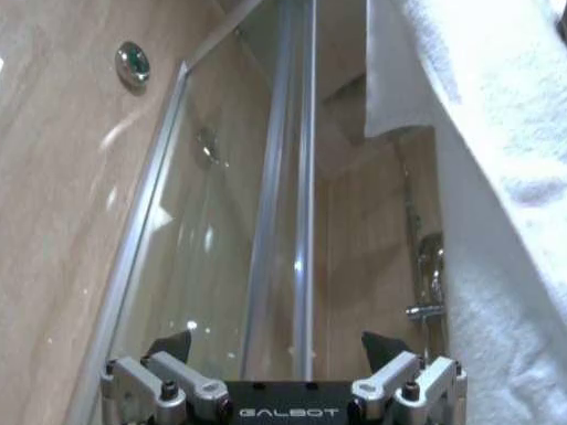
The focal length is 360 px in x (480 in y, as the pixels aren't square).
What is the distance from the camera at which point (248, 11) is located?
2.968 ft

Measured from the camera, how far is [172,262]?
763mm

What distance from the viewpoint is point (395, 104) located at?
1.876 ft

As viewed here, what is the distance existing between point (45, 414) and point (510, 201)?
2.287 feet

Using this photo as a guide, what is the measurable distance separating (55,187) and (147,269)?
0.706 feet

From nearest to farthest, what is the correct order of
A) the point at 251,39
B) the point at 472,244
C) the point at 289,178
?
the point at 472,244, the point at 289,178, the point at 251,39

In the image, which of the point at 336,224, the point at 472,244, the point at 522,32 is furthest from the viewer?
the point at 336,224

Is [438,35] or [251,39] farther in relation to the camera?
[251,39]

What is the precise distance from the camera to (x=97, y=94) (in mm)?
804

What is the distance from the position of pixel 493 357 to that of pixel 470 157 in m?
0.143

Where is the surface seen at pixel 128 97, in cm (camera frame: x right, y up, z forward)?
(-38.9, 21.7, 87.7)

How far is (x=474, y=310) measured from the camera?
336 mm

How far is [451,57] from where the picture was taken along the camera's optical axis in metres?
0.434

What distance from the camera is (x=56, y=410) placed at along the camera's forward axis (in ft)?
1.921

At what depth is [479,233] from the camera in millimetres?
350

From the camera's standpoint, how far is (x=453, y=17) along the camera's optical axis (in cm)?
46.8

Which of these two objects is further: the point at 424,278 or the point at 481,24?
the point at 424,278

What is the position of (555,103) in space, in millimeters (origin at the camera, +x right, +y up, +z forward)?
(262, 79, 366)

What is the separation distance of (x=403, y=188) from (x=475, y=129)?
1082mm

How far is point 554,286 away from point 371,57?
42.8 cm

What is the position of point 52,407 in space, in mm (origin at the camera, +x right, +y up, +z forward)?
(-398, -252, 582)

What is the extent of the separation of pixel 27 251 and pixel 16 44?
0.317m
